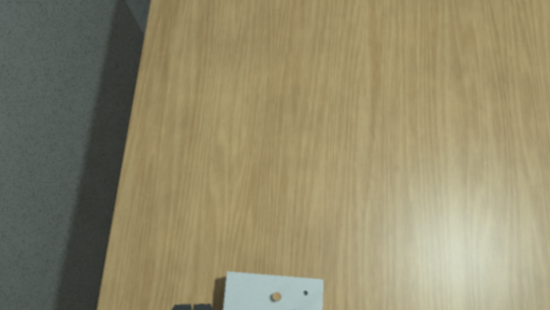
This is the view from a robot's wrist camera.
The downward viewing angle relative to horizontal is 70 deg.
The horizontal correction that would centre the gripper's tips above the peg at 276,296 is 1 inch.
